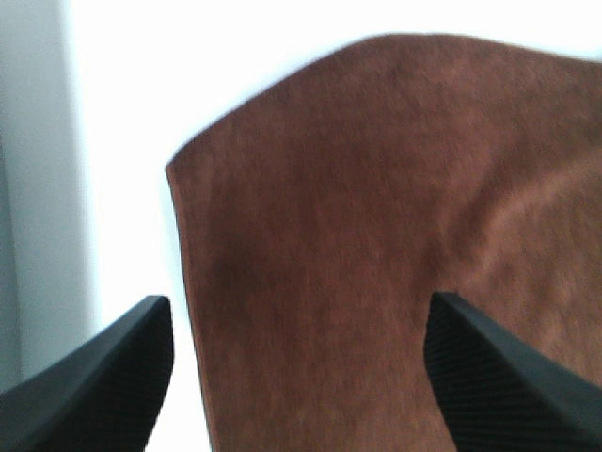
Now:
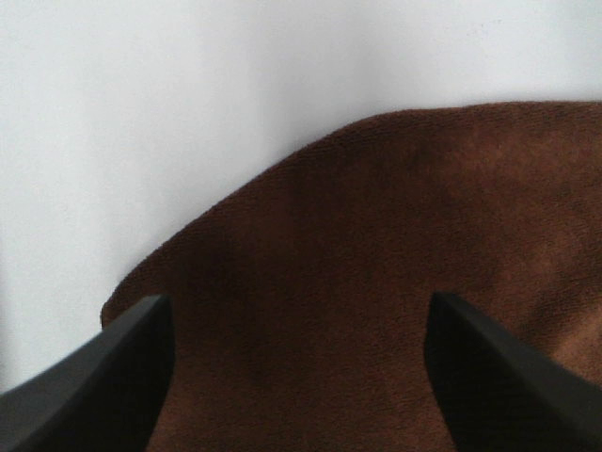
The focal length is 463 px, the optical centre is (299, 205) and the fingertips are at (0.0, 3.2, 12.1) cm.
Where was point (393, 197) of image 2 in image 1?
[377, 104]
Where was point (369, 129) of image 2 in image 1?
[361, 48]
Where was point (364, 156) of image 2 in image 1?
[356, 69]
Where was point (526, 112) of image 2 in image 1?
[473, 43]
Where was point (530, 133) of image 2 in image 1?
[477, 57]
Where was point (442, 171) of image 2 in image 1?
[413, 85]
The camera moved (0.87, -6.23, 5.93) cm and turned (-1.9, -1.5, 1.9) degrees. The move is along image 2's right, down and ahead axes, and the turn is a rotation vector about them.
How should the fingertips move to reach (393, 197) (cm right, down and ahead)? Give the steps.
In image 1: (377, 104)
Lens distortion: small
Without the rotation = (377, 104) rotated by (1.9, 1.5, -1.9) degrees = (386, 85)
Shift in y = 85 - 197 = -112 px
Pixels from centre = 85 - 205 = -120 px
Depth = (focal length * move down - pixels from centre * move ahead) / shift = (463 * (-6.23) - (-120) * 5.93) / (-112) = (-2884.49 - (-711.6)) / (-112) = -2172.89 / (-112) = 19.4 cm
Right of the camera = (x - centre x) * depth / focal length = (393 - 299) * 19.4 / 463 = 3.9 cm
Down from the camera = (y - centre y) * depth / focal length = (197 - 205) * 19.4 / 463 = -0.3 cm
Offset = (right, down, depth) - fingertips = (3.9, -0.3, 19.4) - (0.0, 3.2, 12.1) = (3.9, -3.5, 7.3) cm
If I closed now, would that point be between the fingertips? no
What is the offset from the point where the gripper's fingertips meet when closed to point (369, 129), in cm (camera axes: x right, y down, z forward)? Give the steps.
In image 1: (361, 48)
Lens distortion: small
Without the rotation = (361, 48) rotated by (1.9, 1.5, -1.9) degrees = (369, 28)
Shift in y = 28 - 129 = -101 px
Pixels from centre = 28 - 205 = -177 px
Depth = (focal length * move down - pixels from centre * move ahead) / shift = (463 * (-6.23) - (-177) * 5.93) / (-101) = (-2884.49 - (-1049.61)) / (-101) = -1834.88 / (-101) = 18.2 cm
Right of the camera = (x - centre x) * depth / focal length = (369 - 299) * 18.2 / 463 = 2.8 cm
Down from the camera = (y - centre y) * depth / focal length = (129 - 205) * 18.2 / 463 = -3.0 cm
Offset = (right, down, depth) - fingertips = (2.8, -3.0, 18.2) - (0.0, 3.2, 12.1) = (2.8, -6.2, 6.1) cm
If I closed now, would that point be between the fingertips? no
